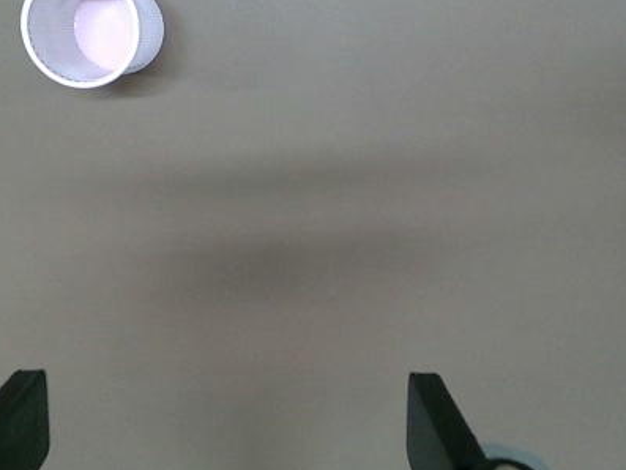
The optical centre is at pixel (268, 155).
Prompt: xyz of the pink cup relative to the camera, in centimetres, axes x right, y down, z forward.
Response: (-16.0, -11.2, 53.6)

